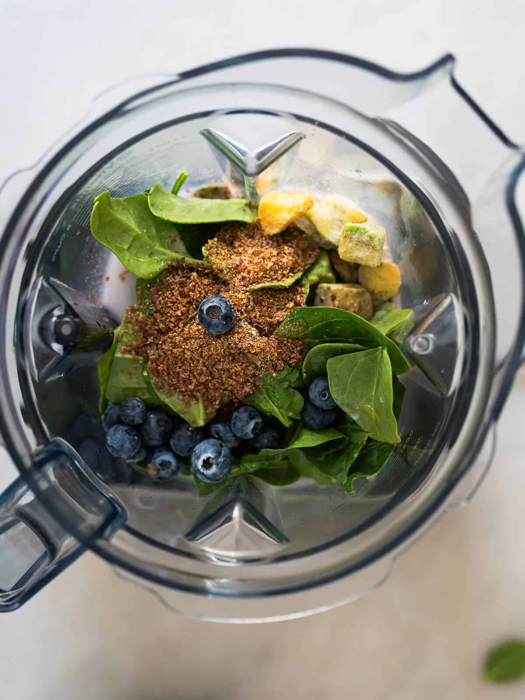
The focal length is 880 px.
farther of the spinach leaf at (339, 330) and the spot at (394, 13): spot at (394, 13)
the blueberry at (211, 460) distance from viewpoint (centimetres): 31.2
closer one (the spot at (431, 101), the spot at (38, 102)): spot at (431, 101)
the spot at (198, 585) depth (centimetres): 30.8
Euclidean distance the spinach leaf at (339, 330) to the spot at (431, 101) (centimetres): 8.4
